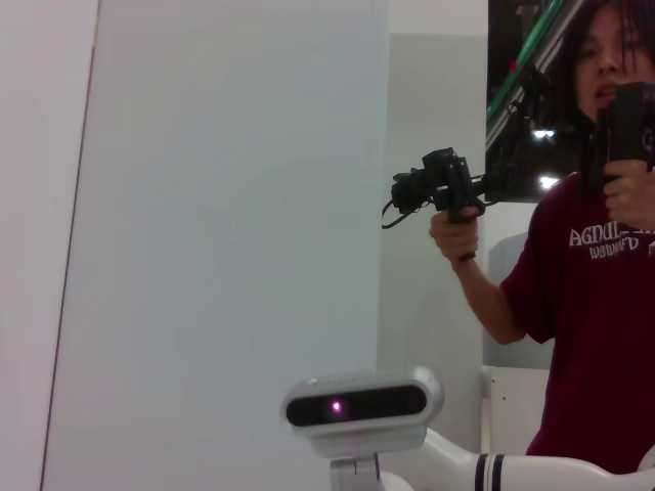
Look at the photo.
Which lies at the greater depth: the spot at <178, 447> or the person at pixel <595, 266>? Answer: person at pixel <595, 266>
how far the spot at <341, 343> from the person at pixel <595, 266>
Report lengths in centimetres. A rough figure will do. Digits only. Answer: 53
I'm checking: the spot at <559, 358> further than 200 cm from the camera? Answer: no
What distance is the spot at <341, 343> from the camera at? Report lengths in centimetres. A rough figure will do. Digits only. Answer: 78
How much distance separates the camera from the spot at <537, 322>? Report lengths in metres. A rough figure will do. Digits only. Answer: 1.17
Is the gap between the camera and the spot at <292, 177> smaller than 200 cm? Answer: yes
